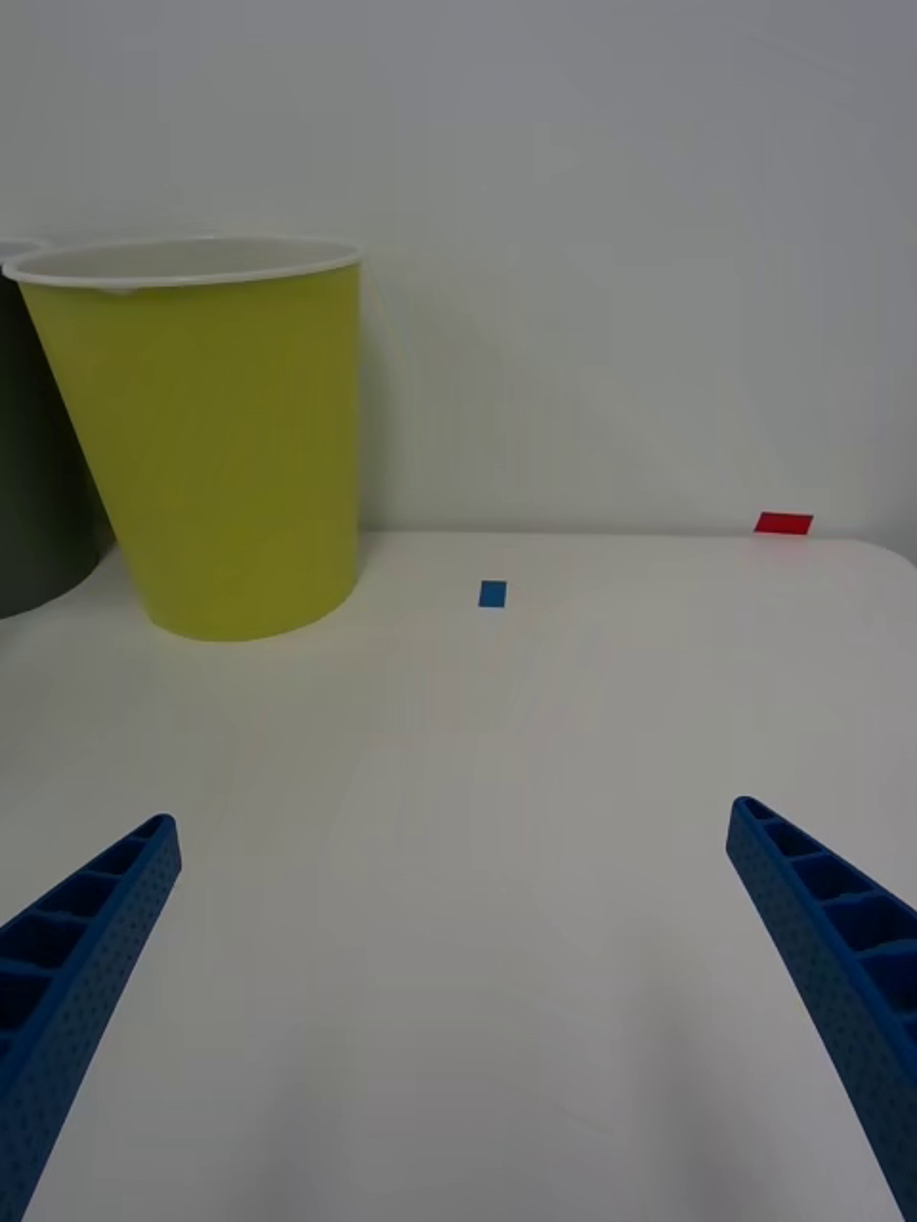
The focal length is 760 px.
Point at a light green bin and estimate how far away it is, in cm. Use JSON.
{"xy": [232, 447], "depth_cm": 42.5}
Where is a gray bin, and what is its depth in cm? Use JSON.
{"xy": [42, 487], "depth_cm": 52.3}
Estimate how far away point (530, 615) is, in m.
0.514
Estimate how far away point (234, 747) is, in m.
0.414
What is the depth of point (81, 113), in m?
0.494
